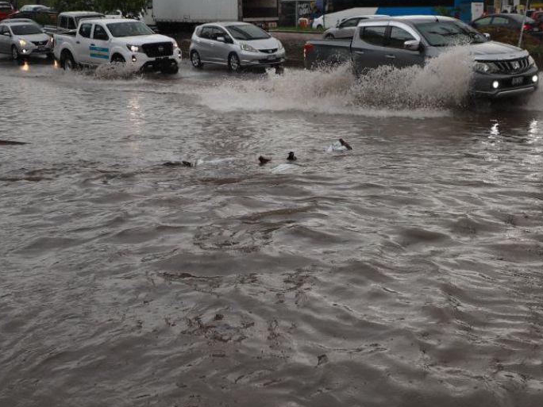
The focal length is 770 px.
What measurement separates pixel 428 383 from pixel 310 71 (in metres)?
13.8

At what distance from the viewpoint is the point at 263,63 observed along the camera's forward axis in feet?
82.6

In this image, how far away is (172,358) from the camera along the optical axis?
454 centimetres

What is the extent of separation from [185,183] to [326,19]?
3589 cm

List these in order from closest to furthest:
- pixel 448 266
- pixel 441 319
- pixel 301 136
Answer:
pixel 441 319
pixel 448 266
pixel 301 136

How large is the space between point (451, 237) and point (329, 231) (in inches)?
41.7

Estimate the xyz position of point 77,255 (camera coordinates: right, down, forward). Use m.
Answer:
(-1.64, 0.43, 6.46)

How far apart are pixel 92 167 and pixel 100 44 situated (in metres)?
16.6

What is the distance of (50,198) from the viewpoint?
8495 mm

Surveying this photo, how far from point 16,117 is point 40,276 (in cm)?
1039

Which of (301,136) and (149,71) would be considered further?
(149,71)

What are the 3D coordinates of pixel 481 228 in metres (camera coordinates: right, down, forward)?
(1.89, 0.22, 7.09)

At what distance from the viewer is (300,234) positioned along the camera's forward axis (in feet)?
22.9

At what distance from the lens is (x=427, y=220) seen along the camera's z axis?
7.40m

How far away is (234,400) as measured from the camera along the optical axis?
407 centimetres

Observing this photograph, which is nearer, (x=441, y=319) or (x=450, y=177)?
(x=441, y=319)

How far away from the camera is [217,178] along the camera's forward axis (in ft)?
30.6

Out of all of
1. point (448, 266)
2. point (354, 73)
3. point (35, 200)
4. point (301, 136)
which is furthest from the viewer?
point (354, 73)

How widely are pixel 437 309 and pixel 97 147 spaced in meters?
7.71

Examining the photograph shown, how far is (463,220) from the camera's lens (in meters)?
7.36

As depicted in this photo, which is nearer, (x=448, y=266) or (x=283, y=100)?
(x=448, y=266)

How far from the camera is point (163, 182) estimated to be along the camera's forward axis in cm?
924

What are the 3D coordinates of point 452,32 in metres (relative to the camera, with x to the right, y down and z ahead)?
(3.60, -3.43, 15.55)
